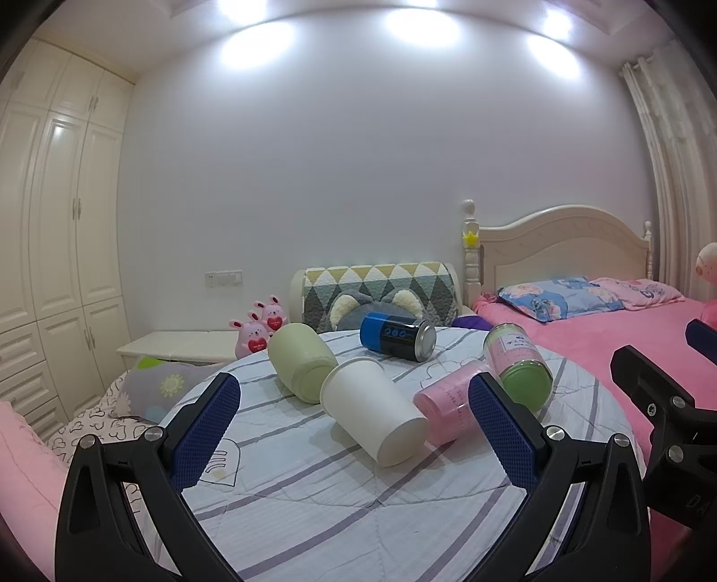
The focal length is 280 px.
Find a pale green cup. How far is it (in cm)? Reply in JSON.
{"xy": [302, 360], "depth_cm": 30.2}
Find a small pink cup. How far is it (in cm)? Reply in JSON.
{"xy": [442, 403], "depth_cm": 20.9}
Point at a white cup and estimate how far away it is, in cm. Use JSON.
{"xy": [362, 399], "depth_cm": 21.8}
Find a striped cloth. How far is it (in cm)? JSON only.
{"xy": [292, 502], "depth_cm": 15.7}
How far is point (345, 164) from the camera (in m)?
1.267
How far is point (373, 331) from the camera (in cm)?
43.9
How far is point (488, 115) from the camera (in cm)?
116.3
